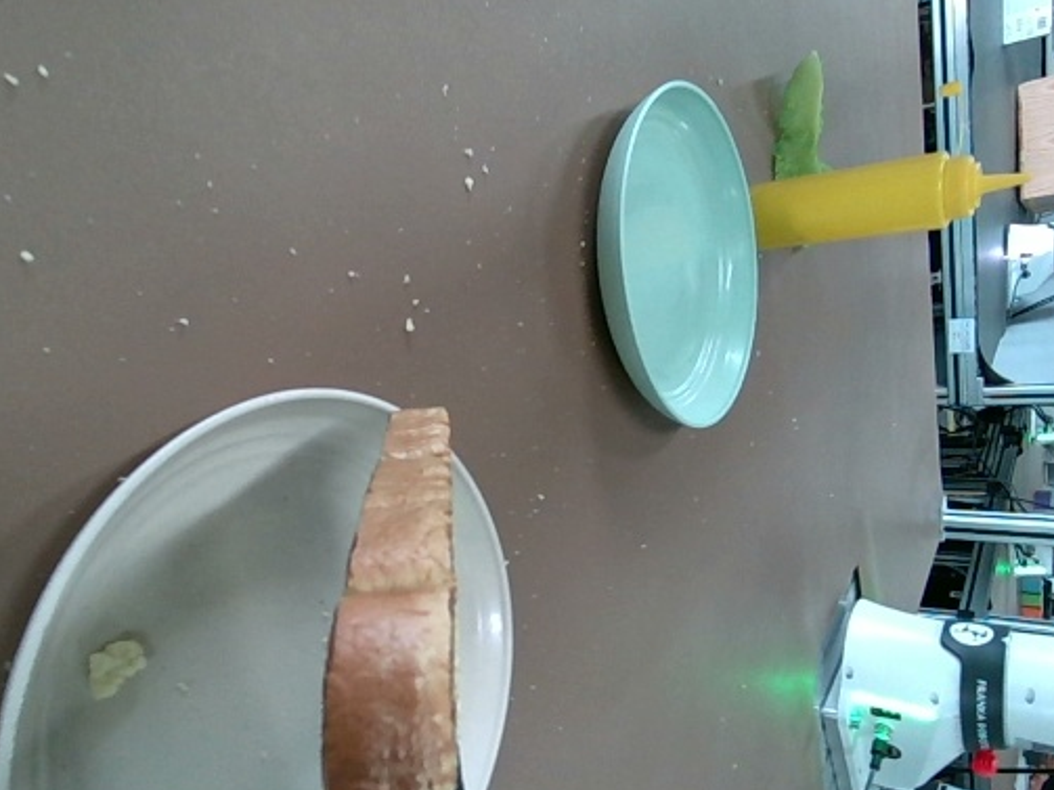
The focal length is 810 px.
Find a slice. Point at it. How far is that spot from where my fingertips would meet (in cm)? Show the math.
Where the fingertips would meet: pixel (404, 764), depth ≈ 16.4 cm
Slice: pixel (390, 700), depth ≈ 11.4 cm
Forward = object depth - fingertip depth = 11.4 - 16.4 = -5.0 cm
Right of the fingertips ≈ 0.1 cm
Down from the fingertips ≈ -2.8 cm
Distance = √(forward² + right² + down²) = √((-5.0)² + 0.1² + (-2.8)²) = 5.7 cm
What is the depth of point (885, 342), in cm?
102.2
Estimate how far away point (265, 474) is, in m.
0.249
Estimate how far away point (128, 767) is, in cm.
22.1
